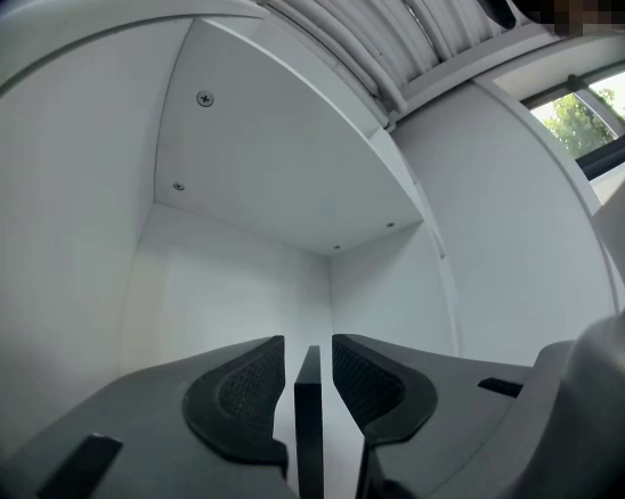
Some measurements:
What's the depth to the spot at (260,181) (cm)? I'd say 19.6 cm.
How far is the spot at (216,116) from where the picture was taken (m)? Depth: 0.116 m.
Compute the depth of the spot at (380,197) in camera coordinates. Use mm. Roughly 234 mm.
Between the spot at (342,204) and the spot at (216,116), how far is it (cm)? 18.9 cm
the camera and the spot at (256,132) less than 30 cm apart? yes
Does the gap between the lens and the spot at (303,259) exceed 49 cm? no
